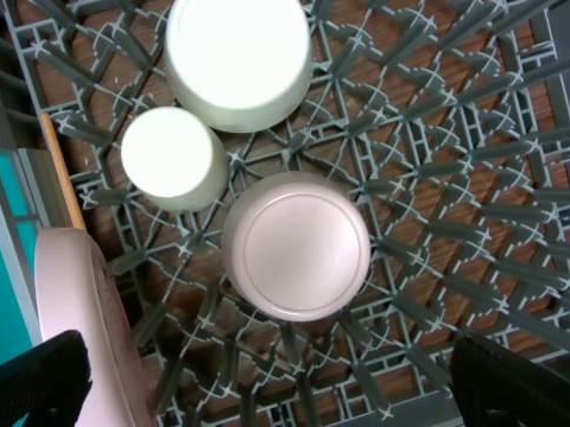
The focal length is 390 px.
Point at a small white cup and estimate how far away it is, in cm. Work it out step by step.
Location: (171, 148)
Endpoints: (143, 191), (206, 127)
Span in pixels = sqrt((206 - 143)^2 + (191 - 127)^2) = 90 px
Real span ≈ 5.6 cm
Depth = focal length * real span / span in pixels = 390 * 5.6 / 90 = 24.3 cm
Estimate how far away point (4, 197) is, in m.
0.254
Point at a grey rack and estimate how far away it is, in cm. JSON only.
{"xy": [411, 152], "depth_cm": 34.7}
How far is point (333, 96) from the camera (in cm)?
34.5
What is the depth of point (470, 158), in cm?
34.6
